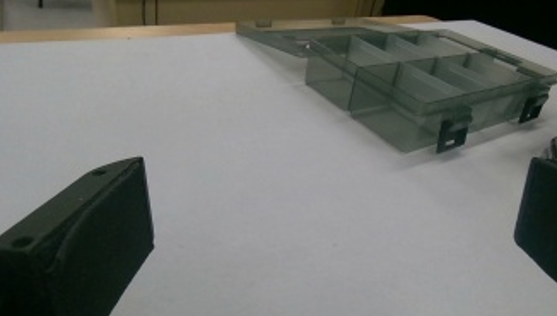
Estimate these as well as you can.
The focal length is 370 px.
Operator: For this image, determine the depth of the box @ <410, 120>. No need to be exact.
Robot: 0.25 m
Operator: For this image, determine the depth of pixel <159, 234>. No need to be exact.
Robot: 0.18 m
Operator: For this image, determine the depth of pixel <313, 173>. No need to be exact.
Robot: 0.23 m
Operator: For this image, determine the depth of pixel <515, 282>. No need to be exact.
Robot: 0.17 m
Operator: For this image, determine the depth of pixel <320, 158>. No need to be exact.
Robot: 0.24 m
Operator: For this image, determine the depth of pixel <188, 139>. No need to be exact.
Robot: 0.25 m
